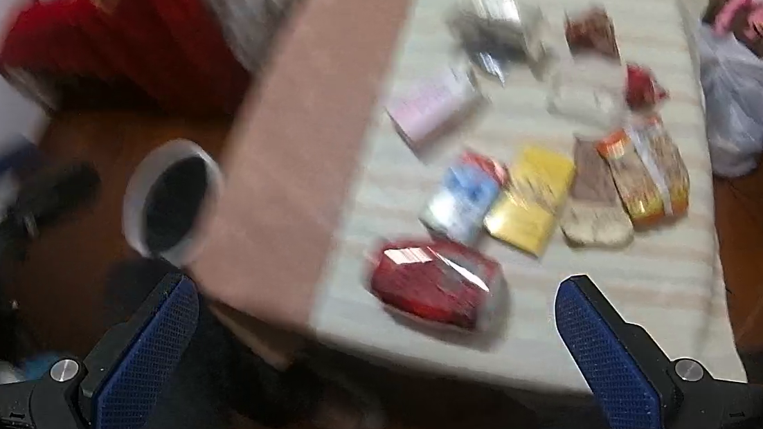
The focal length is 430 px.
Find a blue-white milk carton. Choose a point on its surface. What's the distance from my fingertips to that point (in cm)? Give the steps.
Where the fingertips would meet: pixel (379, 273), depth ≈ 12.9 cm
Blue-white milk carton: pixel (464, 197), depth ≈ 40.0 cm
Forward = object depth - fingertip depth = 40.0 - 12.9 = 27.1 cm
Right of the fingertips ≈ 8.3 cm
Down from the fingertips ≈ 0.4 cm
Distance = √(forward² + right² + down²) = √(27.1² + 8.3² + 0.4²) = 28.3 cm
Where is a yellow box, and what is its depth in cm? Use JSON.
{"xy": [530, 201], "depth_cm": 39.7}
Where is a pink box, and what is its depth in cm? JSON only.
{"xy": [432, 107], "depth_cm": 45.7}
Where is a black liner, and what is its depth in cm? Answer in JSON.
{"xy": [172, 201], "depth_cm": 89.1}
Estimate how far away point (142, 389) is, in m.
0.076
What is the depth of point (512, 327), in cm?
35.8
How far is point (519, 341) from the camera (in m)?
0.350
